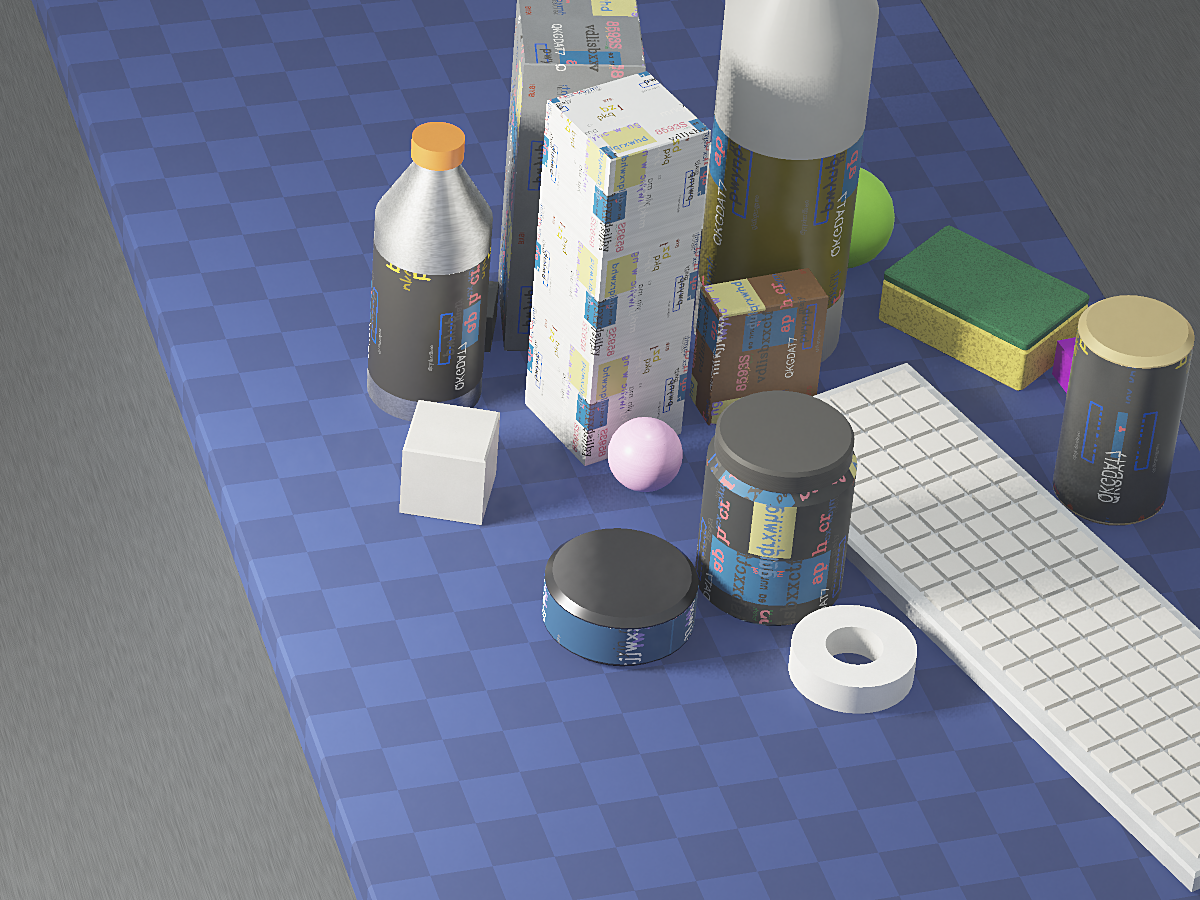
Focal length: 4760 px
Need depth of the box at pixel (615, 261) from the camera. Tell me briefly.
Its depth is about 9 feet.

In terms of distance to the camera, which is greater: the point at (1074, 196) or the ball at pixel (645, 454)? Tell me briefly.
Farther: the point at (1074, 196)

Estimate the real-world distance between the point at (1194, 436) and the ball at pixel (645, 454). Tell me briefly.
approx 5 feet

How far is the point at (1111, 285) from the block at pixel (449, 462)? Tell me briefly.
About 5 feet, straight-line.

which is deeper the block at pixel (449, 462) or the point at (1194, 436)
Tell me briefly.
the point at (1194, 436)

